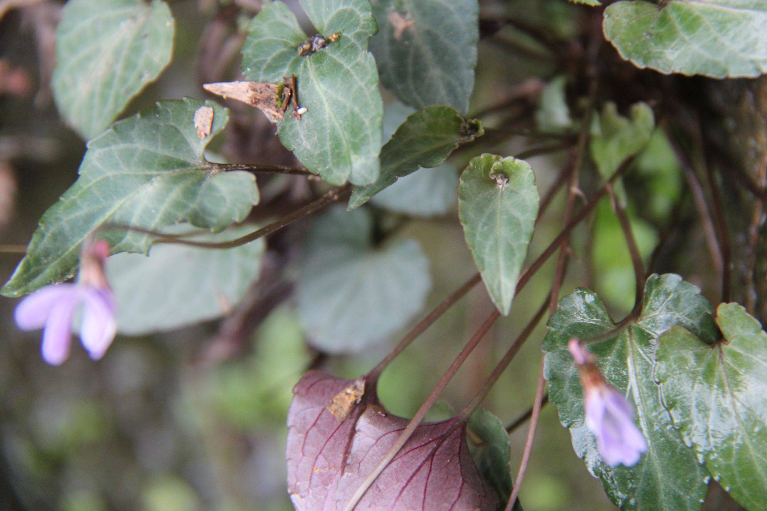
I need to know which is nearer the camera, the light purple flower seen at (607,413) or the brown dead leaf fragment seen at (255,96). The light purple flower.
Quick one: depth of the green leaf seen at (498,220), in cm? 9.4 cm.
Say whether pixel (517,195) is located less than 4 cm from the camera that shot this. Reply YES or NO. NO.
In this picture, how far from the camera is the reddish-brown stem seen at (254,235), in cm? 10.4 cm.
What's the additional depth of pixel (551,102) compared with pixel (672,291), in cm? 5.1 cm.
